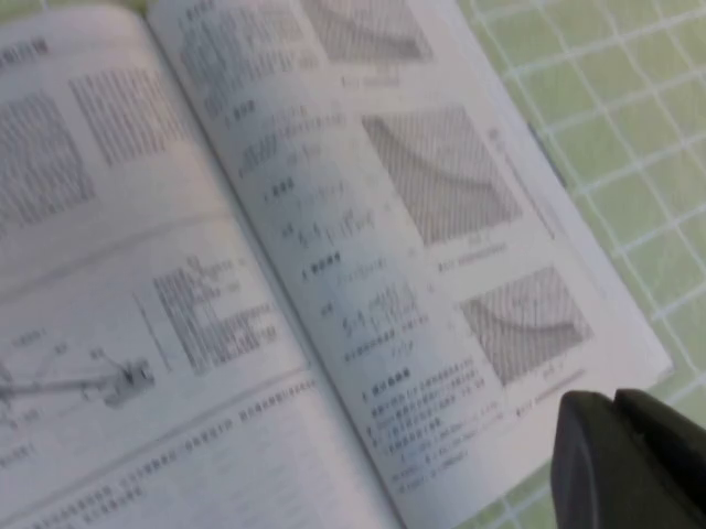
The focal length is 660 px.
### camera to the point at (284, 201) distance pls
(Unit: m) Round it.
Around 0.33 m

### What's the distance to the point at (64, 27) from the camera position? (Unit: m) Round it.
Around 0.34 m

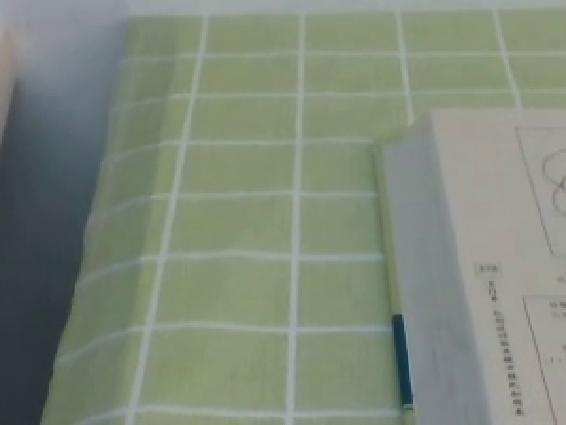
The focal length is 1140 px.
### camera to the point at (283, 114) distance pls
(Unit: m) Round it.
Around 0.52 m

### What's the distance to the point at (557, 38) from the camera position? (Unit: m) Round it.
Around 0.57 m

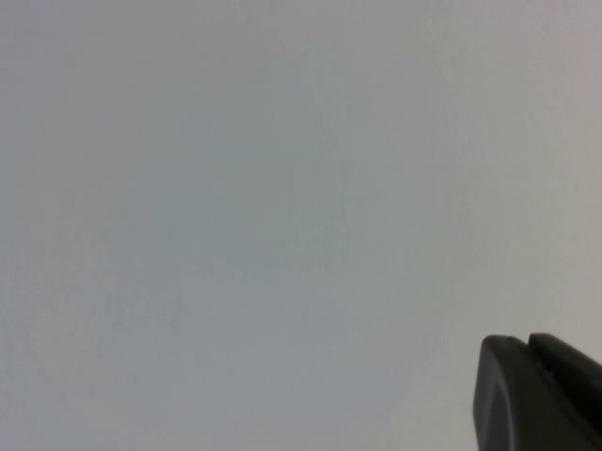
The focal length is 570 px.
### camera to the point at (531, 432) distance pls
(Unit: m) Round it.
Around 0.08 m

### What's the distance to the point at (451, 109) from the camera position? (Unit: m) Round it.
Around 0.38 m

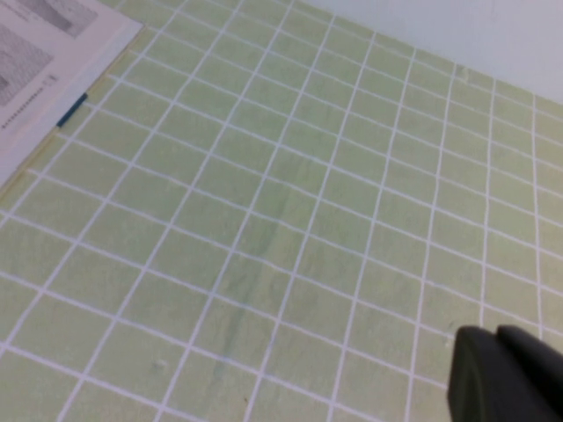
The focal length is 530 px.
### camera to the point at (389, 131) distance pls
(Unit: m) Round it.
Around 0.51 m

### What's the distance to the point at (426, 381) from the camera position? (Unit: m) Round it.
Around 0.36 m

